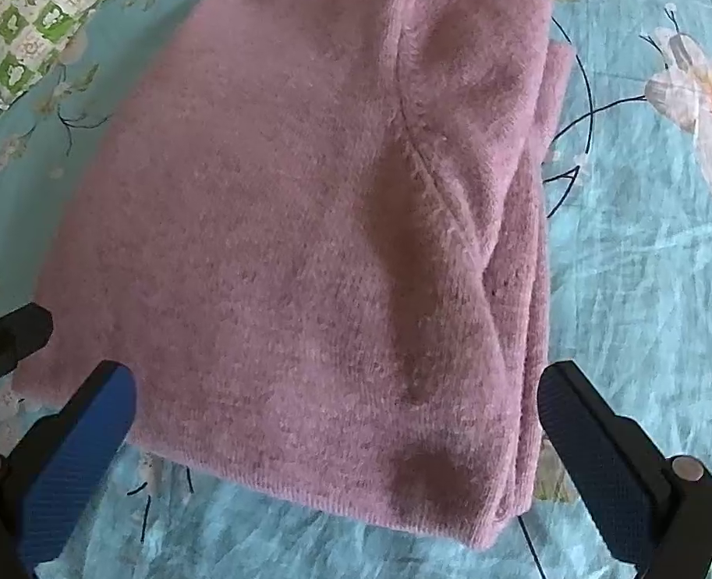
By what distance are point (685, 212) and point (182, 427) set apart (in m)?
0.24

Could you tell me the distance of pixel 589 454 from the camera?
0.281ft

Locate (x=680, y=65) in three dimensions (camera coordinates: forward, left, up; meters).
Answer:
(0.209, -0.190, 0.121)

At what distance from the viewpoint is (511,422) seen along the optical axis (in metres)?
0.13

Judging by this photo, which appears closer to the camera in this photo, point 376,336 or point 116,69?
point 376,336

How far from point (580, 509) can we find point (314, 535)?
0.320 ft

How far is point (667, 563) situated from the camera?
1.96 inches

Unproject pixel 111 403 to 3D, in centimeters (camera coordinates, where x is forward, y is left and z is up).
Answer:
(9.4, 5.2, -2.6)

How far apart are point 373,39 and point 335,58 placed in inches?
0.81

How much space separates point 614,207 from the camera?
0.652 feet

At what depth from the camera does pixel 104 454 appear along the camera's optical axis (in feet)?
0.29

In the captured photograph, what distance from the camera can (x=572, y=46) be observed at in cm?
22.1

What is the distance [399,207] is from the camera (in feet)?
0.52

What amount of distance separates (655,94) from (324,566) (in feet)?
0.90

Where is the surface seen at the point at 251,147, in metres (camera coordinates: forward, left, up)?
(0.182, 0.041, 0.056)

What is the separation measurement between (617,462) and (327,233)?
0.369ft

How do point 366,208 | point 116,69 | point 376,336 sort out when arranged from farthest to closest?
point 116,69 > point 366,208 > point 376,336

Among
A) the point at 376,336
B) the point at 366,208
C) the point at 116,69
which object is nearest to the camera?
the point at 376,336

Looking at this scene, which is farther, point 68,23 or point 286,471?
point 68,23

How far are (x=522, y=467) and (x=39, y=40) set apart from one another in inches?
20.98

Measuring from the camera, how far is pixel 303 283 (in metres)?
0.15

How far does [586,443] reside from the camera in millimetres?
87
